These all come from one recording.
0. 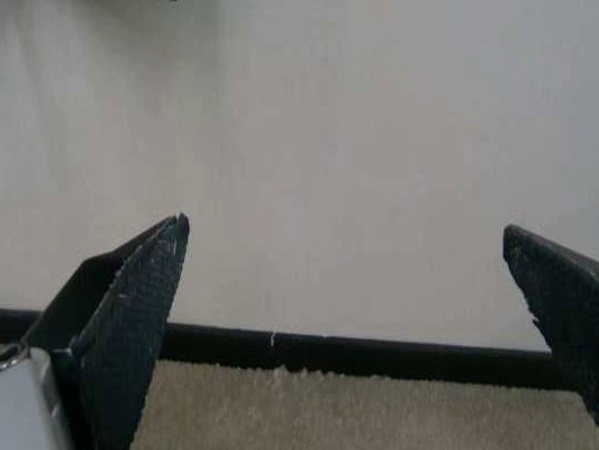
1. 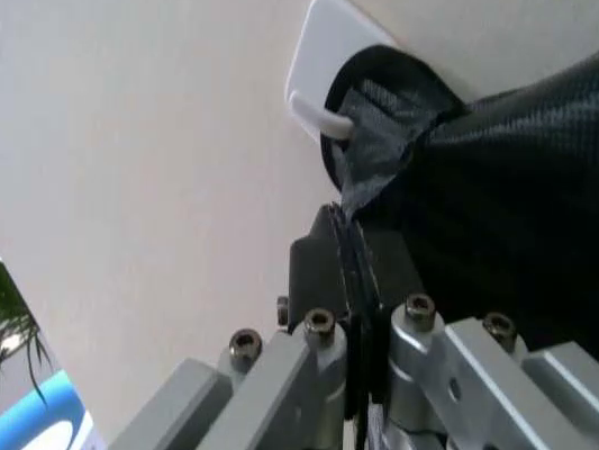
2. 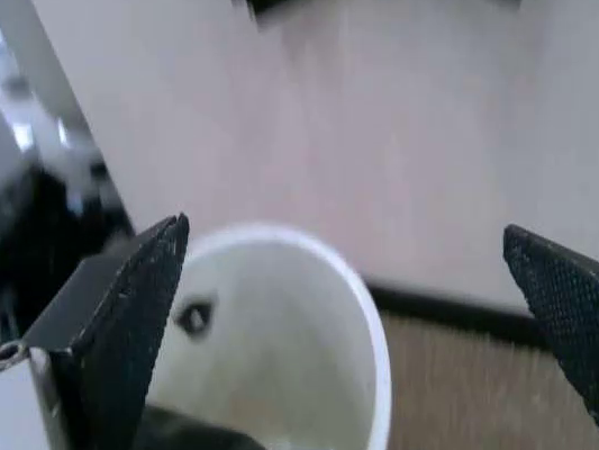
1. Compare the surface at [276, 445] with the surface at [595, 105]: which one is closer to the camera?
The surface at [595, 105].
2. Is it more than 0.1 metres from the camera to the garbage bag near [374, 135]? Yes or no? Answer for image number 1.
Yes.
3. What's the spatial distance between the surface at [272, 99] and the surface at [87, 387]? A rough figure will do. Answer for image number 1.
0.48 metres.
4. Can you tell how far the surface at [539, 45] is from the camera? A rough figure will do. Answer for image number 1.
0.13 metres.
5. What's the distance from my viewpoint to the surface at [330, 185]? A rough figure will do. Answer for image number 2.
0.53 metres.
